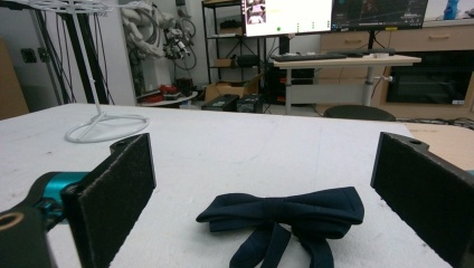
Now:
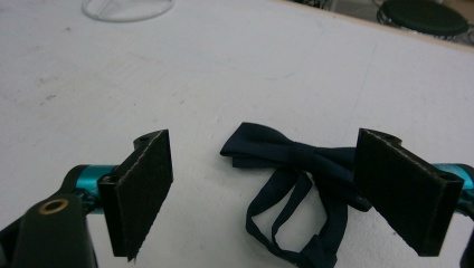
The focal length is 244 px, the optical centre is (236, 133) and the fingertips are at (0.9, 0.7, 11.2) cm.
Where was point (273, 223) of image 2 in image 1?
out of view
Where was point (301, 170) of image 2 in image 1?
[277, 222]
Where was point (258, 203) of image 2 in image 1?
[240, 259]
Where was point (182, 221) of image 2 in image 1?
out of view
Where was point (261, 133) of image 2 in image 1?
[234, 198]
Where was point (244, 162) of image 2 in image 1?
[221, 225]
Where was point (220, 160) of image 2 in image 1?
[198, 233]
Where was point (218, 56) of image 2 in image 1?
[189, 153]
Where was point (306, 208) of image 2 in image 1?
[292, 261]
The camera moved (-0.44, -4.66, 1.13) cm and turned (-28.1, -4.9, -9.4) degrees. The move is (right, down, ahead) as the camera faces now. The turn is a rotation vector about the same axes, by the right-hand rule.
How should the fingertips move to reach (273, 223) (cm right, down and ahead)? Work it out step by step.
In image 1: out of view, so can't triangulate
Depth by eye ≈ 16.1 cm
Right of the camera = (x - centre x) · depth / focal length = (273 - 236) · 16.1 / 244 = 2.4 cm
Down from the camera = (y - centre y) · depth / focal length = (223 - 133) · 16.1 / 244 = 5.9 cm
From the fingertips = (right, down, depth) - fingertips = (2.4, 5.9, 16.1) - (0.9, 0.7, 11.2) = (1.5, 5.2, 4.9) cm
If I closed now, would that point be between the fingertips? no
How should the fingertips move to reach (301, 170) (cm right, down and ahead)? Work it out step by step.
In image 1: (277, 222)
Lens distortion: small
Corrected for the turn = (277, 222) rotated by (28.1, 4.9, 9.4) degrees = (291, 106)
Parallax in y = 106 - 170 = -64 px
Pixels from centre = 106 - 133 = -27 px
Depth = (focal length · move down - pixels from centre · move ahead) / parallax = (244 · (-4.66) - (-27) · 1.13) / (-64) = (-1137.04 - (-30.51)) / (-64) = -1106.53 / (-64) = 17.3 cm
Right of the camera = (x - centre x) · depth / focal length = (301 - 236) · 17.3 / 244 = 4.6 cm
Down from the camera = (y - centre y) · depth / focal length = (170 - 133) · 17.3 / 244 = 2.6 cm
From the fingertips = (right, down, depth) - fingertips = (4.6, 2.6, 17.3) - (0.9, 0.7, 11.2) = (3.7, 1.9, 6.1) cm
If I closed now, would that point be between the fingertips? no
